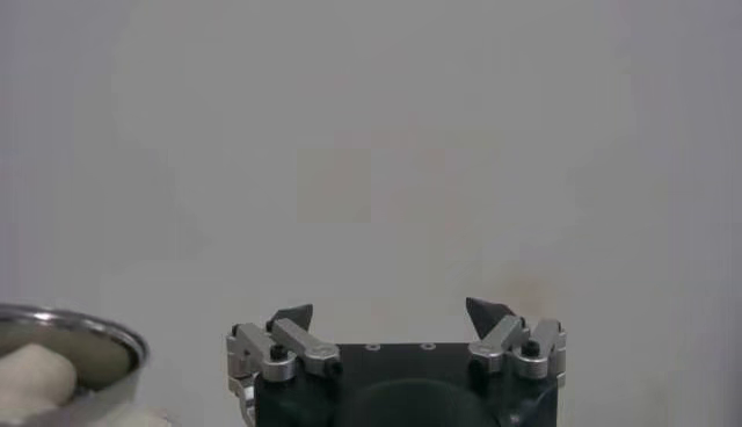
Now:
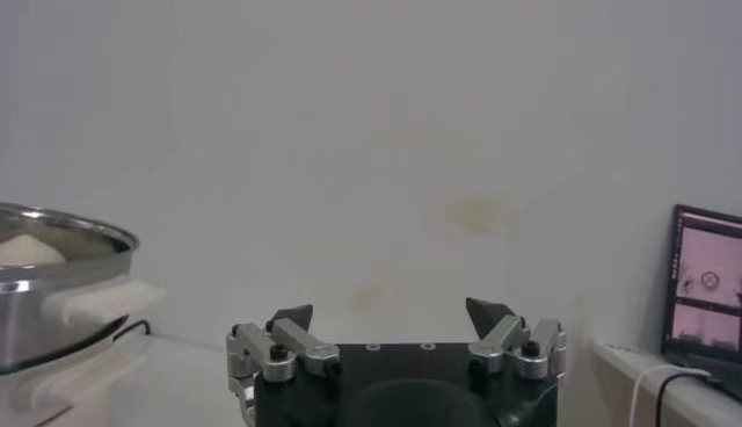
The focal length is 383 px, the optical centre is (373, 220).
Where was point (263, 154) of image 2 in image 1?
[288, 231]
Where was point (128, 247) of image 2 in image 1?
[138, 356]
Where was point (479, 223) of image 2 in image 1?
[527, 298]
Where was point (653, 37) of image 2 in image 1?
[706, 86]
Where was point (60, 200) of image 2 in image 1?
[84, 284]
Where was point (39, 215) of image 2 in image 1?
[50, 316]
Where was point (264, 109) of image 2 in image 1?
[289, 184]
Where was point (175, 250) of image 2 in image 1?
[197, 335]
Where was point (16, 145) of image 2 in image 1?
[47, 230]
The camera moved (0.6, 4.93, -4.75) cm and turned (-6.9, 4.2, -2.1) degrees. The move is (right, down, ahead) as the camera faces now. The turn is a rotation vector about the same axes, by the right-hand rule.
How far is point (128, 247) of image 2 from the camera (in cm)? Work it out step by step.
Same point in image 1: (138, 356)
Lens distortion: small
Without the rotation = (138, 356) rotated by (6.9, -4.2, 2.1) degrees = (102, 302)
Parallax in y = 302 - 247 = 55 px
Pixels from centre = 302 - 220 = 82 px
Depth = (focal length * move down - pixels from centre * move ahead) / parallax = (383 * 4.93 - 82 * (-4.75)) / 55 = (1888.19 - (-389.5)) / 55 = 2277.69 / 55 = 41.4 cm
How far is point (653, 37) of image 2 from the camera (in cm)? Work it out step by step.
Same point in image 1: (706, 86)
Lens distortion: small
Without the rotation = (706, 86) rotated by (6.9, -4.2, 2.1) degrees = (679, 54)
Parallax in x = 679 - 653 = 26 px
Pixels from centre = 679 - 373 = 306 px
Depth = (focal length * move right - pixels from centre * move ahead) / parallax = (383 * 0.6 - 306 * (-4.75)) / 26 = (229.8 - (-1453.5)) / 26 = 1683.3 / 26 = 64.7 cm
